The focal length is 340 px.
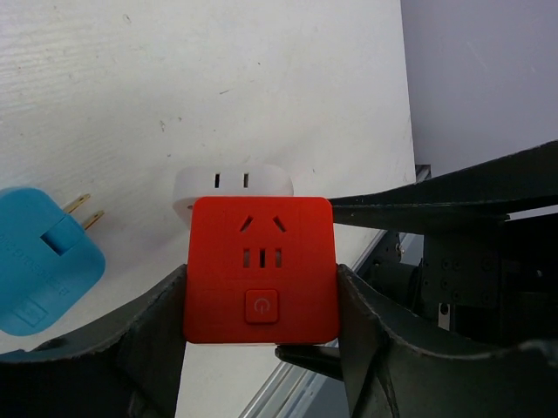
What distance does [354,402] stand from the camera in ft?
0.366

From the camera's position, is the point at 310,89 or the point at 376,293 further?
the point at 310,89

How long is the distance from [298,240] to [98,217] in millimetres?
133

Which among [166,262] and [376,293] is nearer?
[376,293]

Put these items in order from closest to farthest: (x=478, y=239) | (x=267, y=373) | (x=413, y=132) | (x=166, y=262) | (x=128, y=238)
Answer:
1. (x=478, y=239)
2. (x=128, y=238)
3. (x=166, y=262)
4. (x=267, y=373)
5. (x=413, y=132)

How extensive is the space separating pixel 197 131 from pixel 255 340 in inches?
6.89

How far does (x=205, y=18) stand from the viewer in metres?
0.247

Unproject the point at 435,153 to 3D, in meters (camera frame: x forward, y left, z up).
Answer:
(0.664, -0.296, 0.114)

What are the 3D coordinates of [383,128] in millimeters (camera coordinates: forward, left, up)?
(506, -147, 125)

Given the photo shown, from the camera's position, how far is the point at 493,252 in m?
0.147

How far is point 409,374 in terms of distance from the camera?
0.212ft

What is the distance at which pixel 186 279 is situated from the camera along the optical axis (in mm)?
131

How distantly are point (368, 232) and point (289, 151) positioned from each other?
21.9 centimetres

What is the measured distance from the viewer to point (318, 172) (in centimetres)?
38.3

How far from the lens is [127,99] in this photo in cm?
20.9

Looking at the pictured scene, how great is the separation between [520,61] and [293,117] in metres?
0.417

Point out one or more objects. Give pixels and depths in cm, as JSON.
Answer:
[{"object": "red cube socket", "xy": [260, 270], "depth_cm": 13.4}, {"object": "white plug", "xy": [231, 185], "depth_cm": 15.0}]

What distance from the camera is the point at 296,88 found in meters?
0.337
